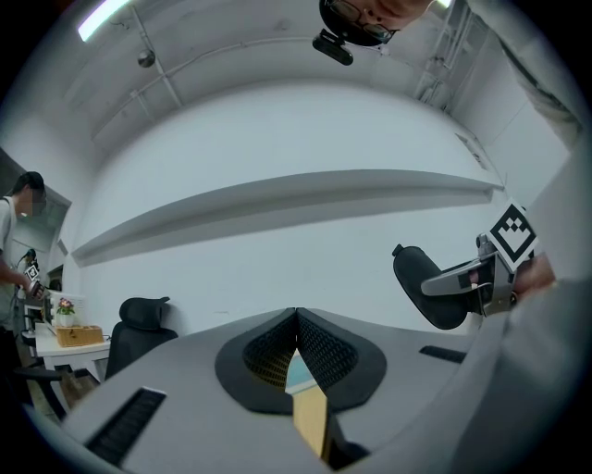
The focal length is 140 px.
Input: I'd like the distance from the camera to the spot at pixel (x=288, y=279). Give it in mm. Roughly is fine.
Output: The spot at pixel (x=288, y=279) sits about 584mm away.
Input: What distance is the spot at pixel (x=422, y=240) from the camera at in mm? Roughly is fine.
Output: Roughly 617mm.
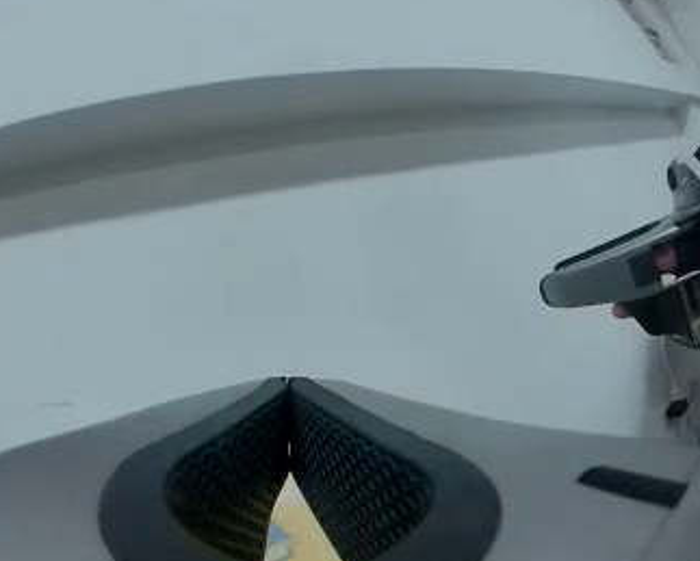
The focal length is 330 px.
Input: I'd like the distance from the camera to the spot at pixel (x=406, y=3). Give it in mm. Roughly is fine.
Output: The spot at pixel (x=406, y=3) sits about 627mm away.
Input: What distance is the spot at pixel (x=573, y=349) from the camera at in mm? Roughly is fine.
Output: Roughly 796mm.
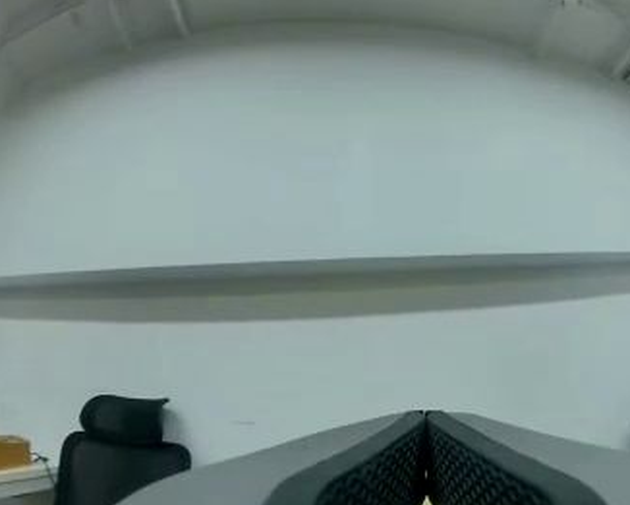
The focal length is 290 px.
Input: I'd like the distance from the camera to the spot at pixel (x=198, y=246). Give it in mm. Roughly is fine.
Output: The spot at pixel (x=198, y=246) sits about 1089mm away.
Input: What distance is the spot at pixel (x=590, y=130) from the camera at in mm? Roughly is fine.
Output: Roughly 1088mm.
